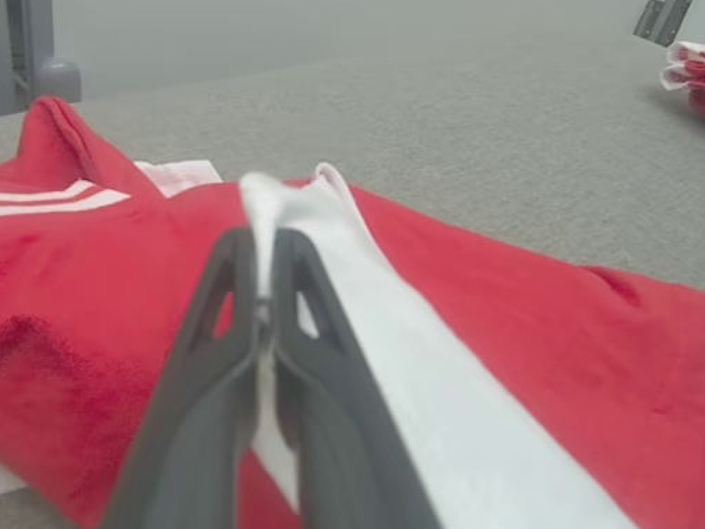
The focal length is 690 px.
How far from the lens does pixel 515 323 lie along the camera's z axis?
22.3cm

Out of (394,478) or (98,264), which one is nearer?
(394,478)

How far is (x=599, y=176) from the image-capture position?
1.131 ft

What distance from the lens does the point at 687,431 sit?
0.22m

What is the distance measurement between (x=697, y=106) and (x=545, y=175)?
148mm

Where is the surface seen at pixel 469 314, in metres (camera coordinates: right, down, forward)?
(0.035, 0.015, 0.221)

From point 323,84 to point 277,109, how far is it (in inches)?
1.77

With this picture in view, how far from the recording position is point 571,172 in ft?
1.12

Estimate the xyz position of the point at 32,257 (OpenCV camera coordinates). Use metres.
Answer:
(-0.069, -0.001, 0.145)

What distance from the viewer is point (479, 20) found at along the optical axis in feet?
2.83

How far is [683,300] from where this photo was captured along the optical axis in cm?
25.0

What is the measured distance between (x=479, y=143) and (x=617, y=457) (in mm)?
183

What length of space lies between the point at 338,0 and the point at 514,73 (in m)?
0.34

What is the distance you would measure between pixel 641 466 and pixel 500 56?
323mm

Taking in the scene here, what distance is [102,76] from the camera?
0.61 m

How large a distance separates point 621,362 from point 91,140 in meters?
0.19

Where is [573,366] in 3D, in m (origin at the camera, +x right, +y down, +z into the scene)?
(0.064, 0.029, 0.218)

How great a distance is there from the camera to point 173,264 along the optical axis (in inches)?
6.56

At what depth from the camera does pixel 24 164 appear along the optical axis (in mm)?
235
